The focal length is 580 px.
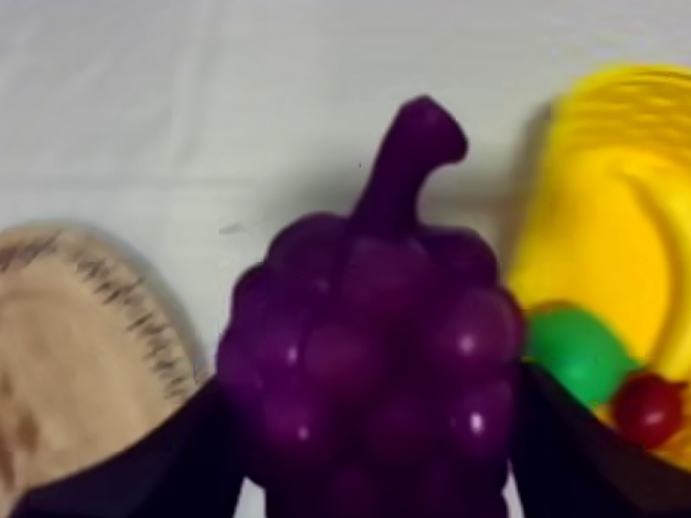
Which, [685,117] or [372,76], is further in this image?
[372,76]

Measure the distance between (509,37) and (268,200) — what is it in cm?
19.7

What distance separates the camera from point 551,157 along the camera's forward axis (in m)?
0.268

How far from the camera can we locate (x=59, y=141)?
0.401 meters

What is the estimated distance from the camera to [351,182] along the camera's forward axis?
36.6 cm

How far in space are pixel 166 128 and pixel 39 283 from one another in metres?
0.149

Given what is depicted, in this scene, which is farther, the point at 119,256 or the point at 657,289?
the point at 119,256

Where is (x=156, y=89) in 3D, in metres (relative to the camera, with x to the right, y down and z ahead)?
(-0.140, -0.123, 0.393)

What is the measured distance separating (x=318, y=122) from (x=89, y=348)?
223 millimetres

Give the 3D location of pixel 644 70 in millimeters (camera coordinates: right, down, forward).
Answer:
(145, -94, 243)

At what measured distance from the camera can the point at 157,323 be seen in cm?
36.1

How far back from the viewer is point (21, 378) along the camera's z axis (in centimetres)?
38.4

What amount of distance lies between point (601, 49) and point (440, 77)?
0.118 meters

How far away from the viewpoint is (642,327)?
324 millimetres

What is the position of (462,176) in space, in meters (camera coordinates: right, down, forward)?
(0.074, -0.052, 0.357)

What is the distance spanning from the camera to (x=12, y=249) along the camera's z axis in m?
0.390

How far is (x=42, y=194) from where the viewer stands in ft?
1.306

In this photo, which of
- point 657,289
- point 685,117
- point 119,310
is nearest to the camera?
point 685,117

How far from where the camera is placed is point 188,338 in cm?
36.4

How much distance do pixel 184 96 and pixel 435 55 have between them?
178mm

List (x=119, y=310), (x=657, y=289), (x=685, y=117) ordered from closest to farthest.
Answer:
(x=685, y=117)
(x=657, y=289)
(x=119, y=310)

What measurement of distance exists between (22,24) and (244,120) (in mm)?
250
